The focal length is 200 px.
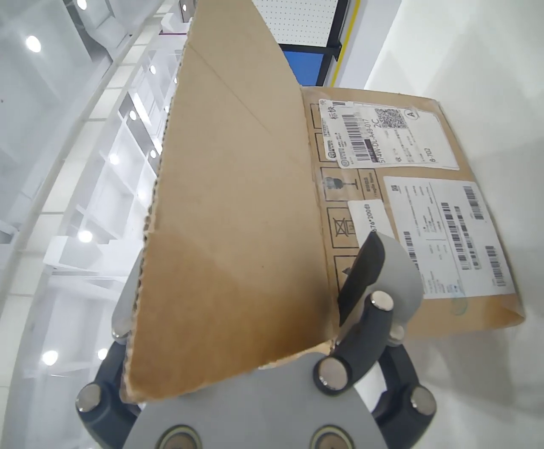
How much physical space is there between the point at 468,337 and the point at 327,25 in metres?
2.40

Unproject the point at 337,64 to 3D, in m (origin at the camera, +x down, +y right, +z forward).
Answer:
(-1.576, 0.727, 1.805)

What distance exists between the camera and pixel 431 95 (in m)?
0.21

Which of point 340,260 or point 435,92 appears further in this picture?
point 435,92

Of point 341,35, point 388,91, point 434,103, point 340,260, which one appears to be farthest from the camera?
point 341,35

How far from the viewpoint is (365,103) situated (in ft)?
0.67

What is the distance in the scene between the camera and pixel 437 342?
0.691 feet

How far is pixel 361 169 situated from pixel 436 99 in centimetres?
14.4

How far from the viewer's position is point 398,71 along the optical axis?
257mm

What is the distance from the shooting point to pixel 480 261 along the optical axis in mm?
151

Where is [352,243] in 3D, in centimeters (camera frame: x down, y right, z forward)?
(1.0, 7.1, 16.0)

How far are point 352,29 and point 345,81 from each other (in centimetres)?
39.4

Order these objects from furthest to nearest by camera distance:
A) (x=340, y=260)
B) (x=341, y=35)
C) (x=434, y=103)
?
(x=341, y=35) → (x=434, y=103) → (x=340, y=260)

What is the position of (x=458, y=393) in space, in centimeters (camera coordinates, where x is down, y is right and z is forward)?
(15.8, 19.8, 18.7)

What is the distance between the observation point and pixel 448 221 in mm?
162

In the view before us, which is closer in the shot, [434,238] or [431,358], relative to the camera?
[434,238]

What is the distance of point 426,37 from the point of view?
0.21 metres

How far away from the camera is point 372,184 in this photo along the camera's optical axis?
17.5 cm

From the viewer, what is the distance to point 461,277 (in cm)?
14.8

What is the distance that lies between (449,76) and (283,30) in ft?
7.12

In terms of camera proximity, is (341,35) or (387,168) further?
(341,35)

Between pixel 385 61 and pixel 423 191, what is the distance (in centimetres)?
25.2

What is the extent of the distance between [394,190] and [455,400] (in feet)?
0.72
